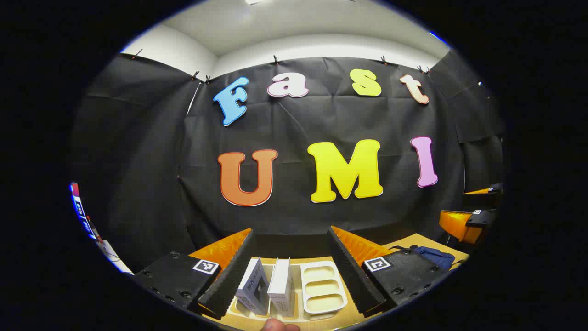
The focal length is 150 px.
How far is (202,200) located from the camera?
0.646 meters

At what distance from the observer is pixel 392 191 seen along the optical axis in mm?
562

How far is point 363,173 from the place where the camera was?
0.606m

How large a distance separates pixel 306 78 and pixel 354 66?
37.8 centimetres

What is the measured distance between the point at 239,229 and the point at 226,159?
406 mm

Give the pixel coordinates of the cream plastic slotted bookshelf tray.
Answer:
(324, 287)

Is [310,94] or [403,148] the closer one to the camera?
[403,148]

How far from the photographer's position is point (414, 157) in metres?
0.553

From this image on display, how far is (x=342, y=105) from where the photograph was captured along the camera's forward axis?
2.254 feet

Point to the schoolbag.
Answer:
[437, 255]

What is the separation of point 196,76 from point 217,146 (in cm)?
72.7

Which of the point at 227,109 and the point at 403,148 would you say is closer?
the point at 403,148

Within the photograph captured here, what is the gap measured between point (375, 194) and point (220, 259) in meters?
0.668

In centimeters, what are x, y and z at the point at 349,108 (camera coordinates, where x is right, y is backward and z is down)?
(29.9, -68.0, -35.5)

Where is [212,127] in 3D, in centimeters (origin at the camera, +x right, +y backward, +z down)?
(-46.4, -71.5, -25.8)

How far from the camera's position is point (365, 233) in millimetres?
575

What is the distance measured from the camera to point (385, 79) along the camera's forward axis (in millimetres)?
669

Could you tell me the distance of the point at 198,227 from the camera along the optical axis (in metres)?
0.637
